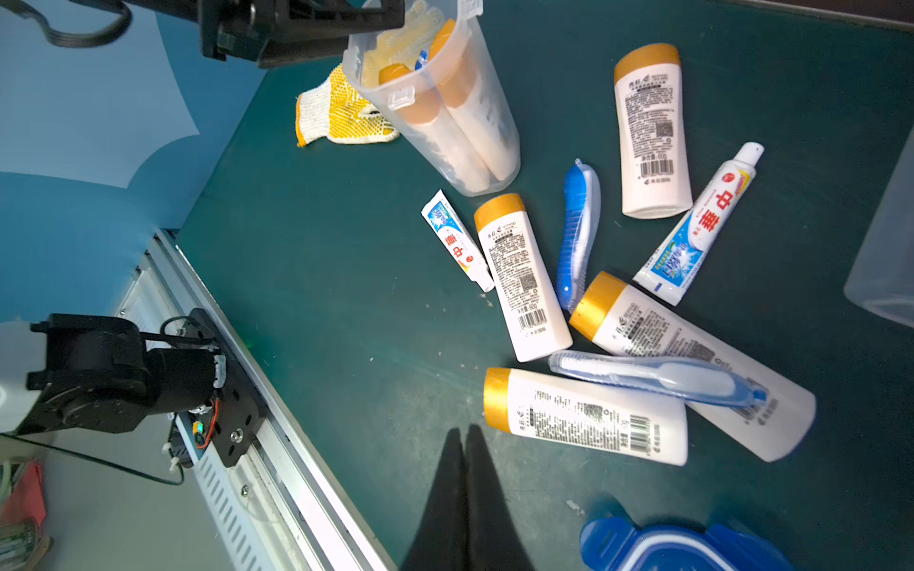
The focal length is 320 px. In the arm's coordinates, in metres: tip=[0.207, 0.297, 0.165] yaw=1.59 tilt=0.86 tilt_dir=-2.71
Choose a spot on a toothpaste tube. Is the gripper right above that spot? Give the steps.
Toothpaste tube: at (439, 215)
Spot straight below the gripper: (543, 412)
Offset right in the image ≈ -0.086 m
Offset up in the image ≈ 0.154 m
Image right, in the arm's axes = (cos(yaw), sin(yaw)) = (cos(1.59), sin(1.59)) = (-0.019, 1.000)
Image up, in the arm's axes = (-sin(yaw), cos(yaw)) = (-1.000, -0.019)
Move = offset right × image right + offset up × image up = -0.086 × (-0.019, 1.000) + 0.154 × (-1.000, -0.019) = (-0.152, -0.089) m
New position = tip + move = (0.207, 0.297) + (-0.152, -0.089) = (0.055, 0.208) m
Length of the move = √((-0.152)² + (-0.089)²) = 0.176 m
Lined up (within 0.02 m)? 0.176 ≥ 0.02, so no
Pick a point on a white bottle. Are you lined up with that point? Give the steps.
White bottle: at (538, 329)
Spot straight below the gripper: (543, 412)
Offset right in the image ≈ 0.000 m
Offset up in the image ≈ 0.050 m
Image right, in the arm's axes = (cos(yaw), sin(yaw)) = (cos(1.59), sin(1.59)) = (-0.019, 1.000)
Image up, in the arm's axes = (-sin(yaw), cos(yaw)) = (-1.000, -0.019)
Move = offset right × image right + offset up × image up = 0.000 × (-0.019, 1.000) + 0.050 × (-1.000, -0.019) = (-0.050, -0.001) m
New position = tip + move = (0.207, 0.297) + (-0.050, -0.001) = (0.157, 0.296) m
Length of the move = √((-0.050)² + (-0.001)²) = 0.050 m
Lined up (within 0.02 m)? 0.050 ≥ 0.02, so no
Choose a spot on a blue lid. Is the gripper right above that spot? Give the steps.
Blue lid: at (664, 548)
Spot straight below the gripper: (543, 412)
Offset right in the image ≈ 0.060 m
Offset up in the image ≈ -0.066 m
Image right, in the arm's axes = (cos(yaw), sin(yaw)) = (cos(1.59), sin(1.59)) = (-0.019, 1.000)
Image up, in the arm's axes = (-sin(yaw), cos(yaw)) = (-1.000, -0.019)
Move = offset right × image right + offset up × image up = 0.060 × (-0.019, 1.000) + (-0.066) × (-1.000, -0.019) = (0.065, 0.061) m
New position = tip + move = (0.207, 0.297) + (0.065, 0.061) = (0.272, 0.358) m
Length of the move = √(0.065² + 0.061²) = 0.089 m
Lined up (within 0.02 m)? 0.089 ≥ 0.02, so no
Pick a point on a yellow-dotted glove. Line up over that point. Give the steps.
Yellow-dotted glove: at (334, 113)
Spot straight below the gripper: (543, 412)
Offset right in the image ≈ -0.234 m
Offset up in the image ≈ 0.311 m
Image right, in the arm's axes = (cos(yaw), sin(yaw)) = (cos(1.59), sin(1.59)) = (-0.019, 1.000)
Image up, in the arm's axes = (-sin(yaw), cos(yaw)) = (-1.000, -0.019)
Move = offset right × image right + offset up × image up = -0.234 × (-0.019, 1.000) + 0.311 × (-1.000, -0.019) = (-0.307, -0.240) m
New position = tip + move = (0.207, 0.297) + (-0.307, -0.240) = (-0.100, 0.057) m
Length of the move = √((-0.307)² + (-0.240)²) = 0.390 m
Lined up already (within 0.02 m)? 0.390 ≥ 0.02, so no
